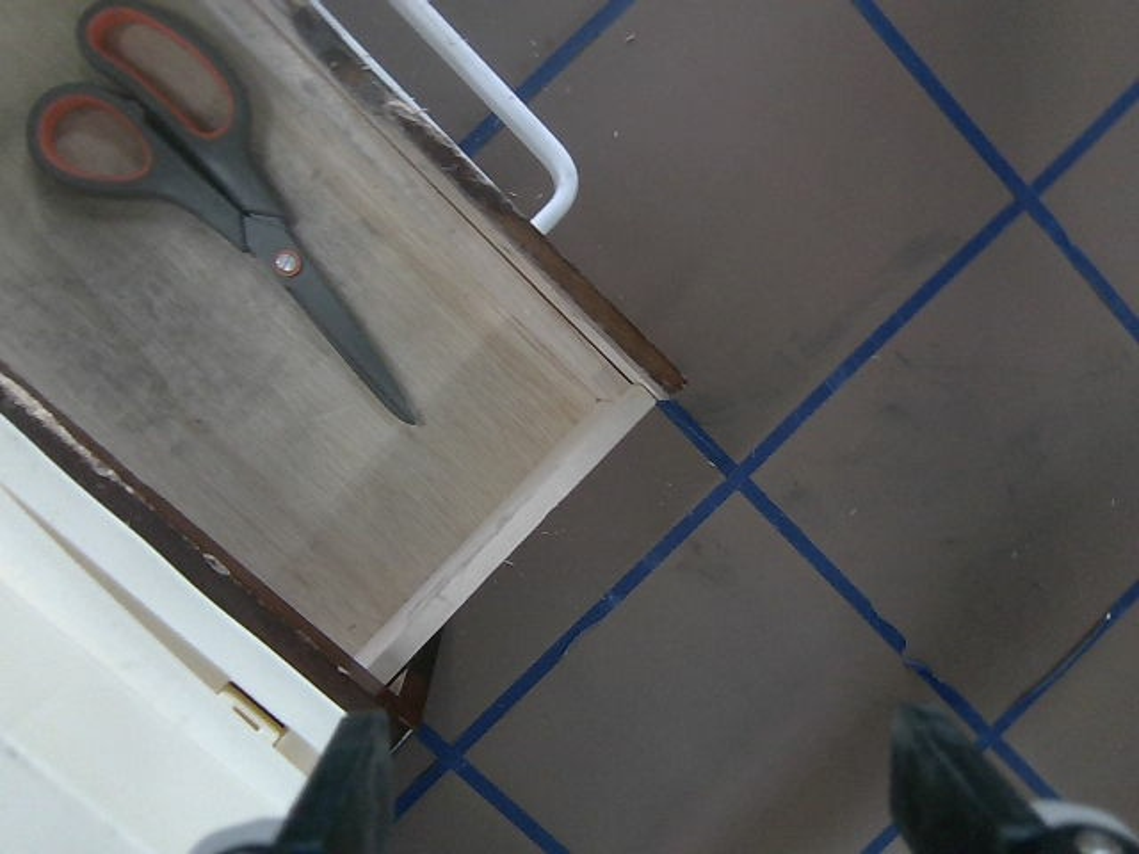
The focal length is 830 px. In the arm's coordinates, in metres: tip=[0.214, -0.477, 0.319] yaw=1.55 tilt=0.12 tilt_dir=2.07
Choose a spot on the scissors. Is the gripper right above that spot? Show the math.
Scissors: at (171, 141)
Spot straight below the gripper: (539, 507)
Offset right in the image ≈ -0.147 m
Offset up in the image ≈ 0.166 m
Image right, in the arm's axes = (cos(yaw), sin(yaw)) = (cos(1.55), sin(1.55)) = (0.021, 1.000)
Image up, in the arm's axes = (-sin(yaw), cos(yaw)) = (-1.000, 0.021)
Move = offset right × image right + offset up × image up = -0.147 × (0.021, 1.000) + 0.166 × (-1.000, 0.021) = (-0.169, -0.144) m
Target = tip + move = (0.214, -0.477) + (-0.169, -0.144) = (0.045, -0.621) m
Length of the move = √((-0.169)² + (-0.144)²) = 0.222 m
Lined up (within 0.02 m)? 0.222 ≥ 0.02, so no
